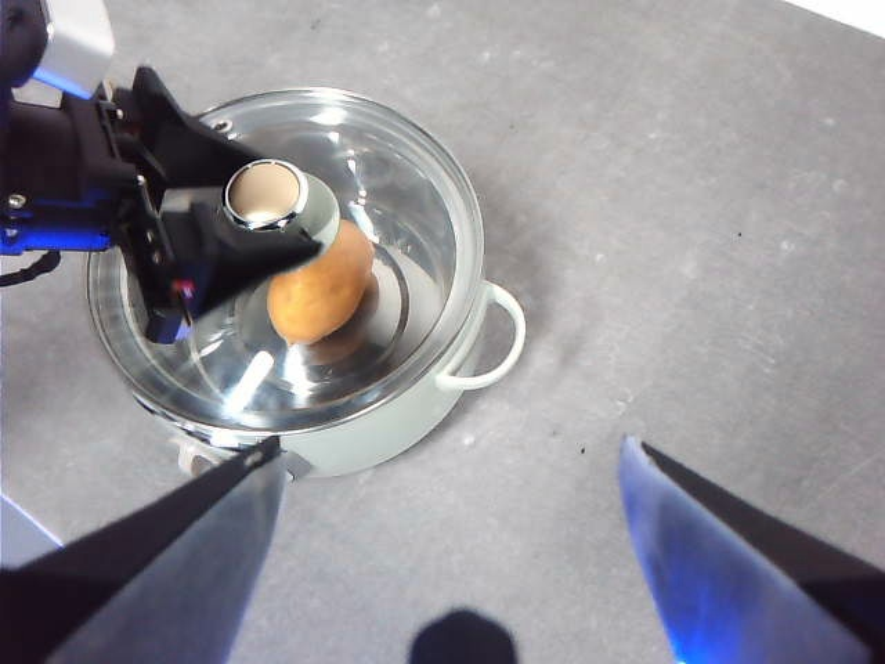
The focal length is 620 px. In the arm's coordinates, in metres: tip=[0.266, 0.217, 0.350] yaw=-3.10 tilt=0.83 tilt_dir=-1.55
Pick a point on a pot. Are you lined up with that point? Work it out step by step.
Pot: pixel (416, 417)
Where the gripper would land if lowered vertically: (436, 579)
Error right in the image ≈ -0.016 m
Error up in the image ≈ 0.089 m
Image right, in the arm's axes = (cos(yaw), sin(yaw)) = (cos(-3.10), sin(-3.10)) = (-0.999, -0.042)
Image up, in the arm's axes = (-sin(yaw), cos(yaw)) = (0.042, -0.999)
Move = error right × image right + error up × image up = -0.016 × (-0.999, -0.042) + 0.089 × (0.042, -0.999) = (0.020, -0.088) m
New position = tip + move = (0.266, 0.217) + (0.020, -0.088) = (0.286, 0.129) m
Length of the move = √(0.020² + (-0.088)²) = 0.090 m
Lined up (within 0.02 m)? 0.090 ≥ 0.02, so no
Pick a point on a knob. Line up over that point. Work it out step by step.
Knob: pixel (266, 194)
Where the gripper would land if lowered vertically: (436, 579)
Error right in the image ≈ -0.097 m
Error up in the image ≈ 0.173 m
Image right, in the arm's axes = (cos(yaw), sin(yaw)) = (cos(-3.10), sin(-3.10)) = (-0.999, -0.042)
Image up, in the arm's axes = (-sin(yaw), cos(yaw)) = (0.042, -0.999)
Move = error right × image right + error up × image up = -0.097 × (-0.999, -0.042) + 0.173 × (0.042, -0.999) = (0.104, -0.169) m
New position = tip + move = (0.266, 0.217) + (0.104, -0.169) = (0.370, 0.048) m
Length of the move = √(0.104² + (-0.169)²) = 0.198 m
Already lined up (within 0.02 m)? 0.198 ≥ 0.02, so no
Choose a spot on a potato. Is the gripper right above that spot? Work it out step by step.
Potato: pixel (321, 289)
Where the gripper would land if lowered vertically: (436, 579)
Error right in the image ≈ -0.080 m
Error up in the image ≈ 0.166 m
Image right, in the arm's axes = (cos(yaw), sin(yaw)) = (cos(-3.10), sin(-3.10)) = (-0.999, -0.042)
Image up, in the arm's axes = (-sin(yaw), cos(yaw)) = (0.042, -0.999)
Move = error right × image right + error up × image up = -0.080 × (-0.999, -0.042) + 0.166 × (0.042, -0.999) = (0.087, -0.162) m
New position = tip + move = (0.266, 0.217) + (0.087, -0.162) = (0.353, 0.055) m
Length of the move = √(0.087² + (-0.162)²) = 0.184 m
Lined up (within 0.02 m)? 0.184 ≥ 0.02, so no
